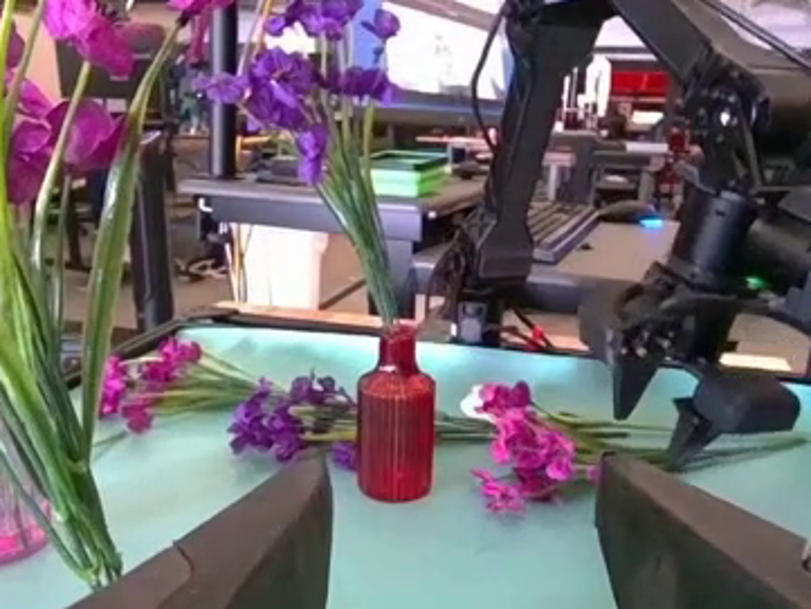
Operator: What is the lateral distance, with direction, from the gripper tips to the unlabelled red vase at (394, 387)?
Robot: 0.019 meters left
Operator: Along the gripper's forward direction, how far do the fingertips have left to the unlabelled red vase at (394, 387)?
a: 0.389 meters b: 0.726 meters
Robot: a: 0.389 meters
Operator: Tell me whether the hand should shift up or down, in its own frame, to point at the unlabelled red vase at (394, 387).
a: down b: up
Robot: a: down
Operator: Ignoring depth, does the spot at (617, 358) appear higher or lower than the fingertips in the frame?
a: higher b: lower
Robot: a: higher
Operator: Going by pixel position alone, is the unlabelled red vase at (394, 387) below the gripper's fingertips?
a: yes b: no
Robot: b: no
